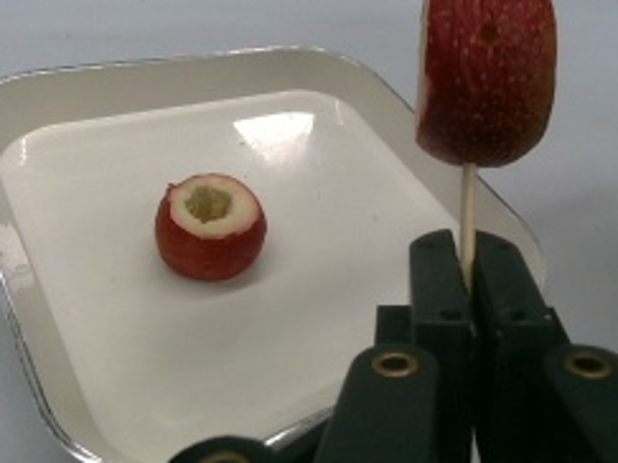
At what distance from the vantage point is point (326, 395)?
151mm

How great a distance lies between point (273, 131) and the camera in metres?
0.23

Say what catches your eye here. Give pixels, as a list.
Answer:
- wooden stick (469, 202)

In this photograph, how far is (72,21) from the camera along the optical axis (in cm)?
26.2

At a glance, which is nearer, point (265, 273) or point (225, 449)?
point (225, 449)

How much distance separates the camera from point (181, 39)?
0.27 m

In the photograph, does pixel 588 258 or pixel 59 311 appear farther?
pixel 588 258

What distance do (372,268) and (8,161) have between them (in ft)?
0.40

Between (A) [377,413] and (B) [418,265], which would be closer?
(A) [377,413]

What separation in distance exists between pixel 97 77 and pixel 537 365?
189 millimetres

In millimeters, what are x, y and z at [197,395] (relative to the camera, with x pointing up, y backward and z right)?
(-42, -147, -28)

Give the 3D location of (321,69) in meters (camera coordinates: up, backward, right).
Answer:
(0.071, -0.247, 0.007)

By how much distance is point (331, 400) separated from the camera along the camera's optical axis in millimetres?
150

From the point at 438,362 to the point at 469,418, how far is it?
0.033 feet

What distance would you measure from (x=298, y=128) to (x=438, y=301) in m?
0.16

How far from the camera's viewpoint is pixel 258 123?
0.753 feet

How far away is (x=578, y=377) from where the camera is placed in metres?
0.06

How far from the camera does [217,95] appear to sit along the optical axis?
23.4 centimetres
